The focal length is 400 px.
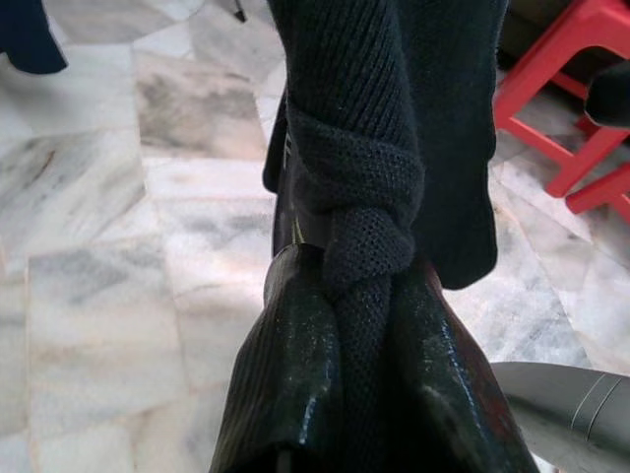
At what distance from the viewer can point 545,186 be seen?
3.808 ft

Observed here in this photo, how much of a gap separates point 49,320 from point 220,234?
37.3 cm

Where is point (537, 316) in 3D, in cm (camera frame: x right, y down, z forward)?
(53.5, 19.8, 97.9)

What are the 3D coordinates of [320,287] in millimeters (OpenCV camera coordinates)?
(0, 9, 67)

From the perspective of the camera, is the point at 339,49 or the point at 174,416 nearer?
the point at 339,49

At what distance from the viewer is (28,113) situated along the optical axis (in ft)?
3.162

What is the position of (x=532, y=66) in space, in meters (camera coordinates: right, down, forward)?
(0.534, -0.429, 1.002)

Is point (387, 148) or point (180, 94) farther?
point (180, 94)

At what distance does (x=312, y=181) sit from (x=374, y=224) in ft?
0.044

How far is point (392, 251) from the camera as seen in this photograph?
0.064 m

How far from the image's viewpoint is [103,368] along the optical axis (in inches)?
29.76

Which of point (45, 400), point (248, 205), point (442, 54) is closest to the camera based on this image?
point (442, 54)

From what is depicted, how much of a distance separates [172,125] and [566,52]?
0.977 m

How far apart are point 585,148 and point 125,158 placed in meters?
1.160

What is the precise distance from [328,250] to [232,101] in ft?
3.658

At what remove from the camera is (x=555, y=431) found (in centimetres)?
36.0

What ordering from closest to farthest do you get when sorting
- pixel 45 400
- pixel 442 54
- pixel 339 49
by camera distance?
pixel 339 49 < pixel 442 54 < pixel 45 400

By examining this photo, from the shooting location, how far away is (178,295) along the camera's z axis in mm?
840

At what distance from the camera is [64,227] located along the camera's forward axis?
863 millimetres

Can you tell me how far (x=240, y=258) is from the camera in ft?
2.943

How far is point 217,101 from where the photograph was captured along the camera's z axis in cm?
108.0

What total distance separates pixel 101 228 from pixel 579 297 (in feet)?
3.853

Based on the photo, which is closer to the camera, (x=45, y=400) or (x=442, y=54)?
(x=442, y=54)
